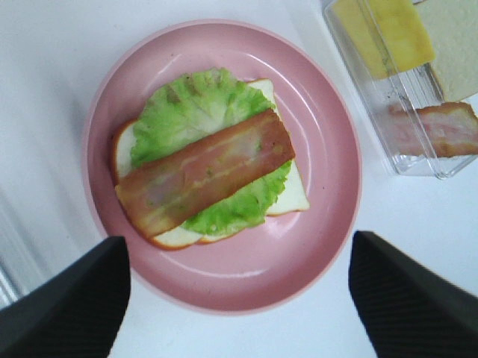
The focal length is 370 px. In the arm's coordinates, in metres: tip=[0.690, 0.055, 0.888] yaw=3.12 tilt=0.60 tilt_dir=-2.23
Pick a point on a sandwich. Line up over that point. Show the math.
Sandwich: pixel (203, 165)
Spot straight below the gripper: (159, 230)
Offset right in the picture ≈ 0.027 m
Offset up in the picture ≈ 0.043 m
Picture right, in the arm's axes = (cos(yaw), sin(yaw)) = (cos(3.12), sin(3.12)) = (-1.000, 0.022)
Picture up, in the arm's axes = (-sin(yaw), cos(yaw)) = (-0.022, -1.000)
Move = offset right × picture right + offset up × picture up = 0.027 × (-1.000, 0.022) + 0.043 × (-0.022, -1.000) = (-0.028, -0.042) m
Goal = tip + move = (0.690, 0.055) + (-0.028, -0.042) = (0.662, 0.013) m
Length of the move = √((-0.028)² + (-0.042)²) = 0.050 m
Lined up already (within 0.02 m)? 0.050 ≥ 0.02, so no
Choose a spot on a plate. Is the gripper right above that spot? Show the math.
Plate: pixel (256, 268)
Spot straight below the gripper: (159, 230)
Offset right in the picture ≈ 0.079 m
Offset up in the picture ≈ -0.032 m
Picture right, in the arm's axes = (cos(yaw), sin(yaw)) = (cos(3.12), sin(3.12)) = (-1.000, 0.022)
Picture up, in the arm's axes = (-sin(yaw), cos(yaw)) = (-0.022, -1.000)
Move = offset right × picture right + offset up × picture up = 0.079 × (-1.000, 0.022) + (-0.032) × (-0.022, -1.000) = (-0.078, 0.034) m
Goal = tip + move = (0.690, 0.055) + (-0.078, 0.034) = (0.612, 0.089) m
Length of the move = √((-0.078)² + 0.034²) = 0.085 m
Lined up (within 0.02 m)? 0.085 ≥ 0.02, so no
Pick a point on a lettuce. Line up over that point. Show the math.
Lettuce: pixel (205, 102)
Spot straight below the gripper: (159, 230)
Offset right in the picture ≈ 0.029 m
Offset up in the picture ≈ 0.088 m
Picture right, in the arm's axes = (cos(yaw), sin(yaw)) = (cos(3.12), sin(3.12)) = (-1.000, 0.022)
Picture up, in the arm's axes = (-sin(yaw), cos(yaw)) = (-0.022, -1.000)
Move = offset right × picture right + offset up × picture up = 0.029 × (-1.000, 0.022) + 0.088 × (-0.022, -1.000) = (-0.031, -0.087) m
Goal = tip + move = (0.690, 0.055) + (-0.031, -0.087) = (0.659, -0.032) m
Length of the move = √((-0.031)² + (-0.087)²) = 0.092 m
Lined up already (within 0.02 m)? 0.092 ≥ 0.02, so no
